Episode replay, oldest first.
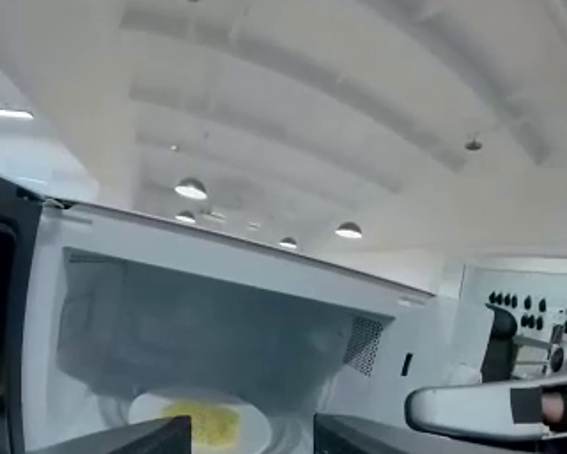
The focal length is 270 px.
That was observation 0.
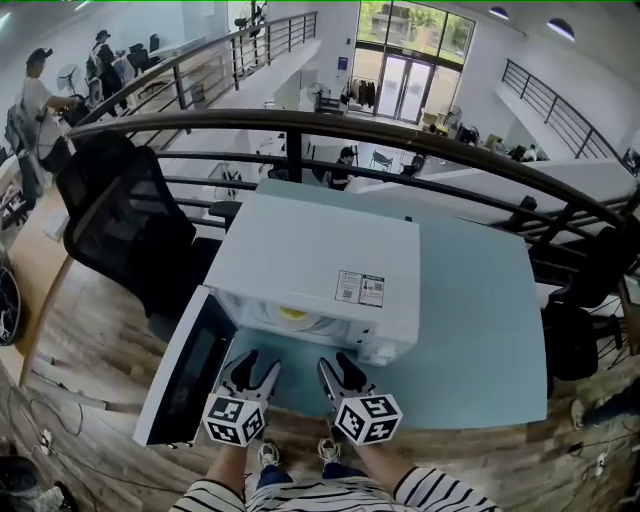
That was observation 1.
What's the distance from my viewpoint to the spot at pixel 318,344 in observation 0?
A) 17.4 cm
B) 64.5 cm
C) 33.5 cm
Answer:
C
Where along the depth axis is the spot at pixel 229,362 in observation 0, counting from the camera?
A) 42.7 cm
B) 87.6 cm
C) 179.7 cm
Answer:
A
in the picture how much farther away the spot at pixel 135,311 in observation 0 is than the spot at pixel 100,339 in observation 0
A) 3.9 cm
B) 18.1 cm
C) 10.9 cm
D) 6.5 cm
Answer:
D
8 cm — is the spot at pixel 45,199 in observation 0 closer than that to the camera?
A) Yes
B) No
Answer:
B
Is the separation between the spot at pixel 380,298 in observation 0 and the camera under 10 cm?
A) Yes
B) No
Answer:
B
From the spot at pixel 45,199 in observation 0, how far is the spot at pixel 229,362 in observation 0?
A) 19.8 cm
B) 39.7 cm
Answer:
B
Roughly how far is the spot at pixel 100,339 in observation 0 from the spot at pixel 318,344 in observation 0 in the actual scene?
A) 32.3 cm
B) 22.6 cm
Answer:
A
